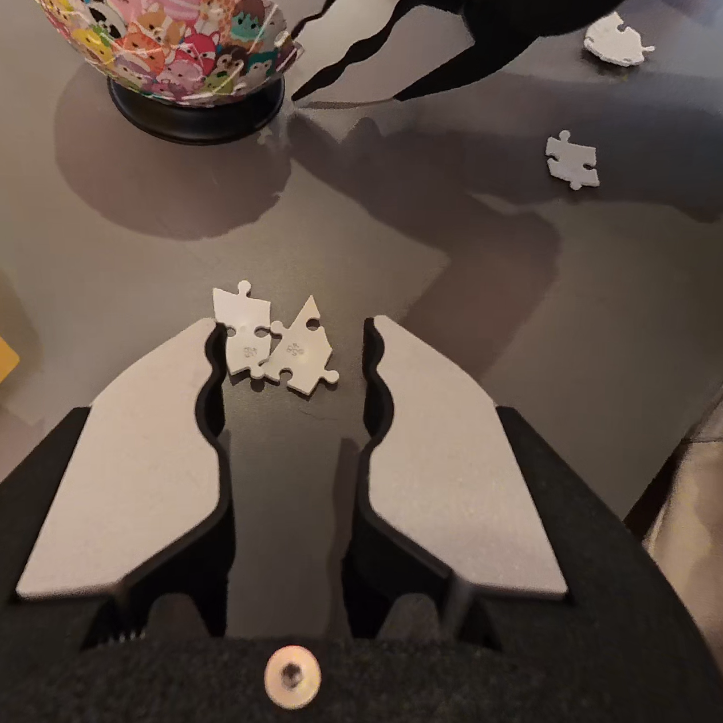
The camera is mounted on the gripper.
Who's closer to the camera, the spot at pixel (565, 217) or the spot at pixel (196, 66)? Pretty sure it's the spot at pixel (196, 66).
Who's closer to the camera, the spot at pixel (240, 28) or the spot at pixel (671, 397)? Pretty sure it's the spot at pixel (240, 28).
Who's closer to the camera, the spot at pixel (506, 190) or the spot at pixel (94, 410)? Pretty sure it's the spot at pixel (94, 410).
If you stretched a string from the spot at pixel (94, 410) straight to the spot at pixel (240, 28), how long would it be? 151 mm or so.
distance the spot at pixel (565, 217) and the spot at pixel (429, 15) Roughly 121 mm.
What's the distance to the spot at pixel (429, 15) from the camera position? About 186 mm from the camera.
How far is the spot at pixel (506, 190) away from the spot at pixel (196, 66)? About 163 mm.
